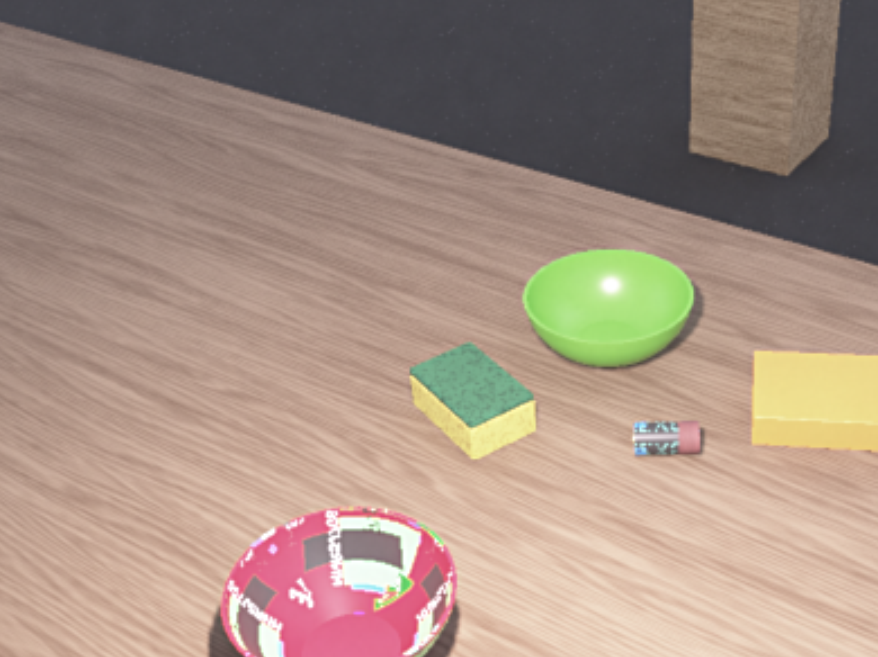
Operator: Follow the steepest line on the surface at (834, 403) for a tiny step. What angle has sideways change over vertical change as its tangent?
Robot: Roughly 90°.
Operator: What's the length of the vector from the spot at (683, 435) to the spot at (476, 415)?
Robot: Roughly 161 millimetres.
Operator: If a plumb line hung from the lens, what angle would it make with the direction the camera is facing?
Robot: Roughly 55°.
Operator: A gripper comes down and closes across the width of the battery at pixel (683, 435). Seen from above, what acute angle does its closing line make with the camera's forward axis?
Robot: Roughly 4°.
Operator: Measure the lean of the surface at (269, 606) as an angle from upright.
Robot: Roughly 36°.
